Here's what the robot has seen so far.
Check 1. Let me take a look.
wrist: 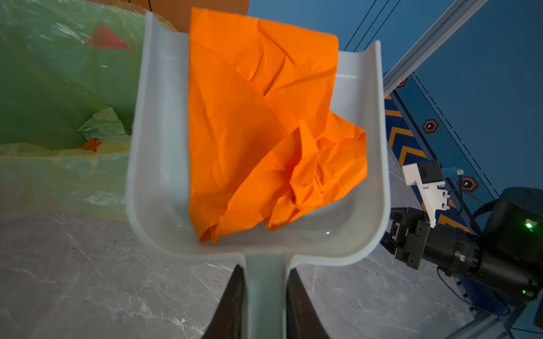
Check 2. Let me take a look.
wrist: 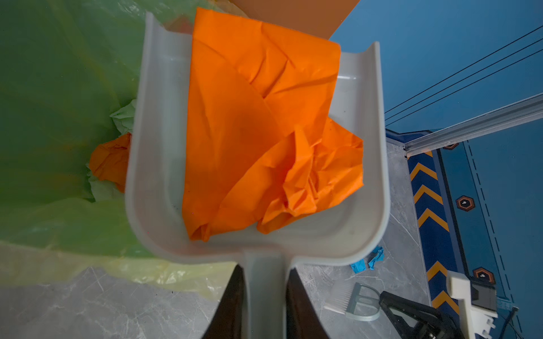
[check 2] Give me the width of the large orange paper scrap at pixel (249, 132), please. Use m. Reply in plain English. roughly 0.087 metres
